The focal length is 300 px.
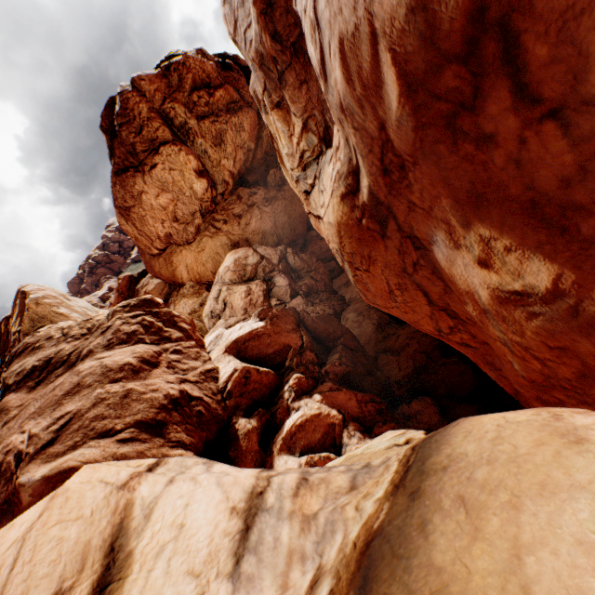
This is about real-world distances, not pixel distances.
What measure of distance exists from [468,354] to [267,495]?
904cm

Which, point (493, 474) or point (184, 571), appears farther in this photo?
point (184, 571)

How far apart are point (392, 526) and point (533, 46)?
4.60 meters

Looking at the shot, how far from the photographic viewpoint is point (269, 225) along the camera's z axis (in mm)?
39250

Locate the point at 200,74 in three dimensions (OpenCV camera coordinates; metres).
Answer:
(-9.25, -21.19, 28.31)

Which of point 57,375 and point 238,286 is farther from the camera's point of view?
point 238,286

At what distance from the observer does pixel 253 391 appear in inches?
698

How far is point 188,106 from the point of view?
95.9 ft

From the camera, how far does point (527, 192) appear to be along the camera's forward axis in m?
4.35

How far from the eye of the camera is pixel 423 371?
21781mm

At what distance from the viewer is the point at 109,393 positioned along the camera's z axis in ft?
48.5

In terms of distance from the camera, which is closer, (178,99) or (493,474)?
(493,474)

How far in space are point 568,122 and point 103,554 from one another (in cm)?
678

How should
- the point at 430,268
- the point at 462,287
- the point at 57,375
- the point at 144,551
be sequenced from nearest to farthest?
the point at 144,551 < the point at 462,287 < the point at 430,268 < the point at 57,375

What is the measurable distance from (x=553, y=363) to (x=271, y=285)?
28.4m

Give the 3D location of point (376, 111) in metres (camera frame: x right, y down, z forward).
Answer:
(1.58, -3.76, 6.00)

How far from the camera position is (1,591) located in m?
2.93

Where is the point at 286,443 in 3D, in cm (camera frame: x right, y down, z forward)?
(-56, 772, 1568)

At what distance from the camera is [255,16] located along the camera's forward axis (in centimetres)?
979

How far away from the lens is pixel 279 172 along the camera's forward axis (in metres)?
38.9

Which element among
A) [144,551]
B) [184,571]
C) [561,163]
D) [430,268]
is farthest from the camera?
[430,268]

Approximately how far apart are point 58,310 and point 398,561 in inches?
1563

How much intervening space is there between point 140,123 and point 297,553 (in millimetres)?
36332
